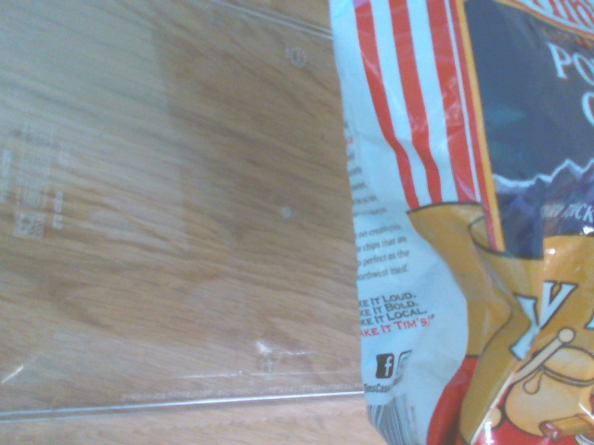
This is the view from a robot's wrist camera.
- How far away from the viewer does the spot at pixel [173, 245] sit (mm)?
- About 187 mm
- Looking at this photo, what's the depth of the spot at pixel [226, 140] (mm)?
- About 195 mm
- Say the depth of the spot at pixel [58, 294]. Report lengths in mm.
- About 170 mm
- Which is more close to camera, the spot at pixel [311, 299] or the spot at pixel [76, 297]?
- The spot at pixel [76, 297]
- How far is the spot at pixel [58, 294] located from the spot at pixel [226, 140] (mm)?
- About 73 mm
